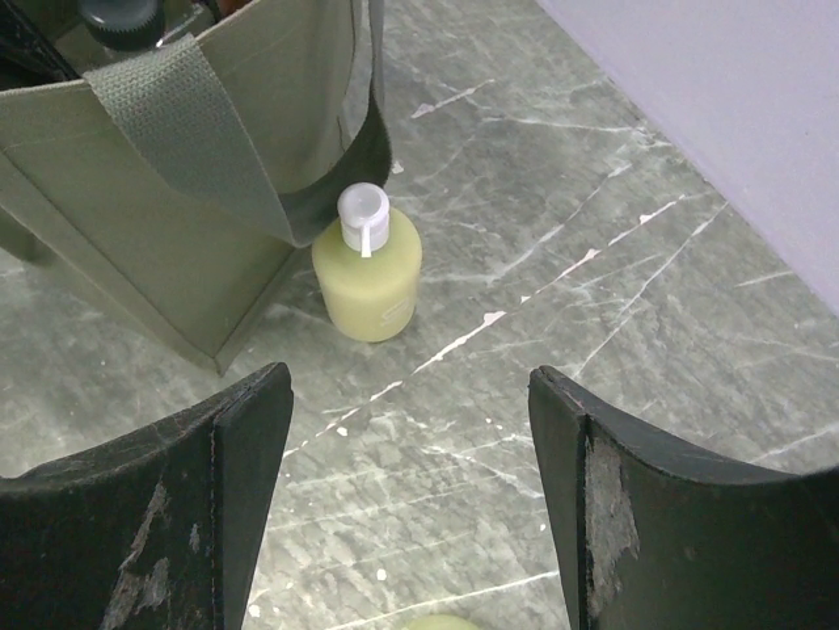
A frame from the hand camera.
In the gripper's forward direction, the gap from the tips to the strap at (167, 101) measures 9.9 cm.
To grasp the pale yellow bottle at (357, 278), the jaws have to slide left.
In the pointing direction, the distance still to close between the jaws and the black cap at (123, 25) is 16.9 cm.
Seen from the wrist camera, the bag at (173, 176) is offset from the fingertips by 10.4 cm left.
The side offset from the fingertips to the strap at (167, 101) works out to 9.5 cm left.
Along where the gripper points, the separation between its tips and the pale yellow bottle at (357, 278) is 15.1 cm.
